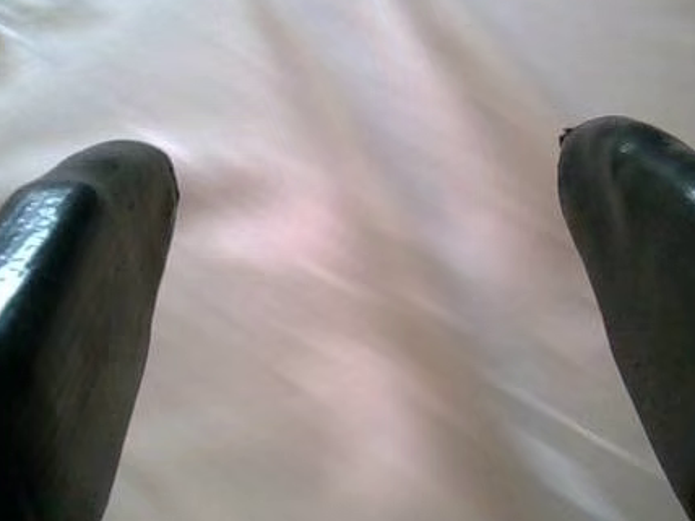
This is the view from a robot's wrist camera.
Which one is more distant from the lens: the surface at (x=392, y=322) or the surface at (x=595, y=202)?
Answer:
The surface at (x=392, y=322).
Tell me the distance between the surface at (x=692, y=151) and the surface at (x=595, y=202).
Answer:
0.5 in.
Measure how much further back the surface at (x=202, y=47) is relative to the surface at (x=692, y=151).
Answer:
6.4 in.
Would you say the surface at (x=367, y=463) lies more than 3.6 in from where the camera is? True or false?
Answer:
True.
